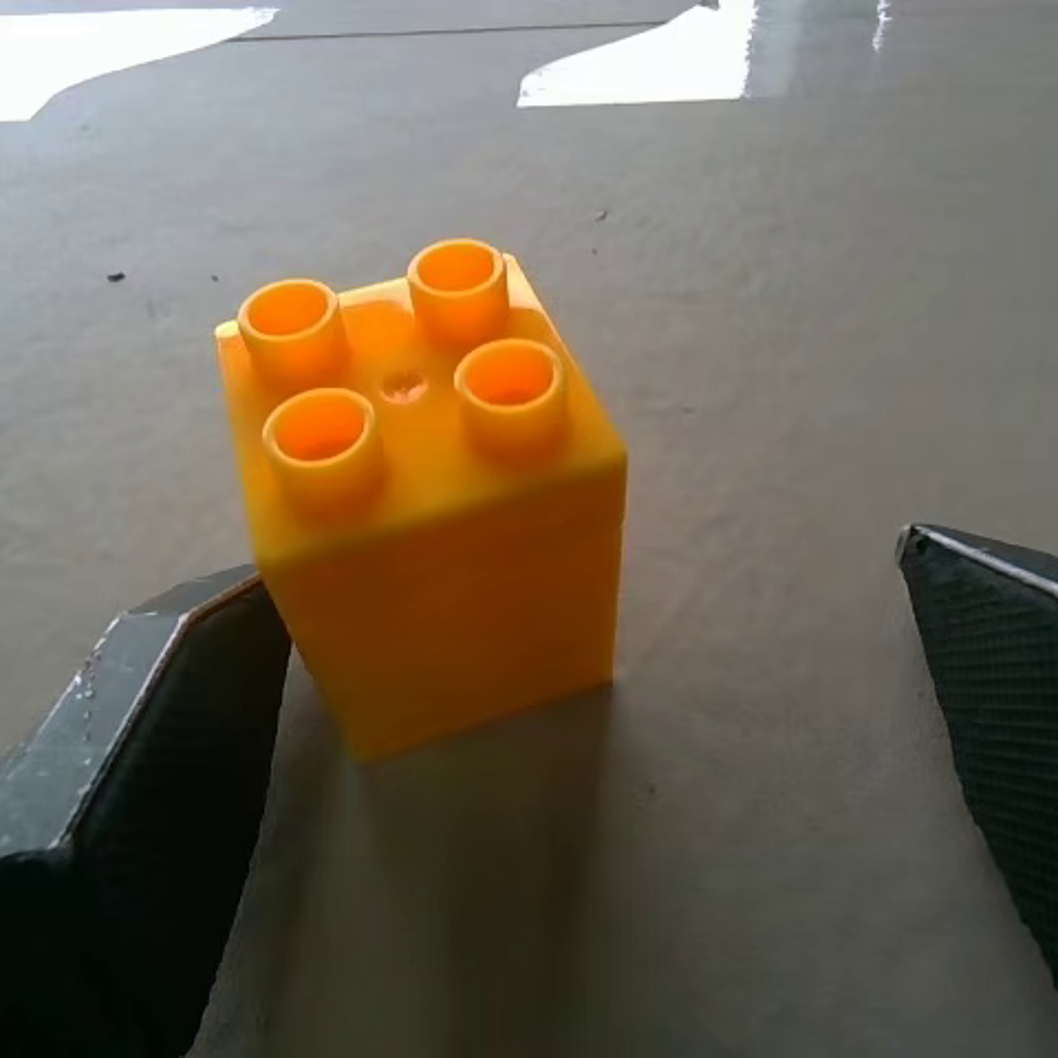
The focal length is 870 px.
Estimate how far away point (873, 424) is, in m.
0.131
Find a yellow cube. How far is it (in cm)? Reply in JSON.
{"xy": [433, 457], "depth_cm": 7.5}
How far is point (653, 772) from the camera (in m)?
0.097
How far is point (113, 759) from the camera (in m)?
0.062
